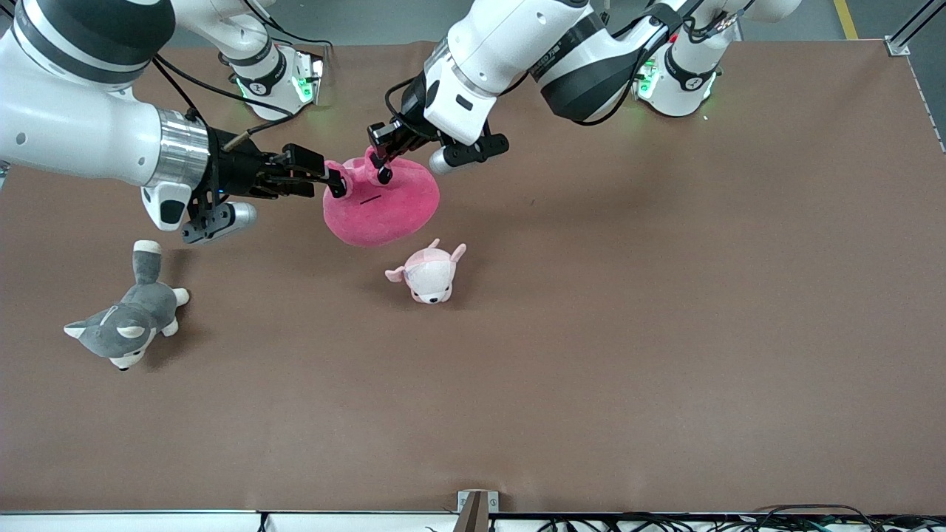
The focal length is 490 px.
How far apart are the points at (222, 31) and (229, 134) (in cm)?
63.8
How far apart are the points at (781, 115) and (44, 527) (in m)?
1.922
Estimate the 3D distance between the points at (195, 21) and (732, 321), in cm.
129.8
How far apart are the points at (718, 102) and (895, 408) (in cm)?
81.0
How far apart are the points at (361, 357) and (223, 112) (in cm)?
77.0
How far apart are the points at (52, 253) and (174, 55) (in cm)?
62.1
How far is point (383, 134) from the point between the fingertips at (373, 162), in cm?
10.9
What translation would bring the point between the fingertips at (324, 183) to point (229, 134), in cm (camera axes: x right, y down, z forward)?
-6.7, -3.2, -14.0
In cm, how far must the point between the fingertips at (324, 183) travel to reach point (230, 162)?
16.0
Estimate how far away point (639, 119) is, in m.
1.280
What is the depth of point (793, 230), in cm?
116.4
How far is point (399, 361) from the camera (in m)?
1.067
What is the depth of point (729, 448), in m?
0.992
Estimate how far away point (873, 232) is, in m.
1.158
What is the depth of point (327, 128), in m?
1.281
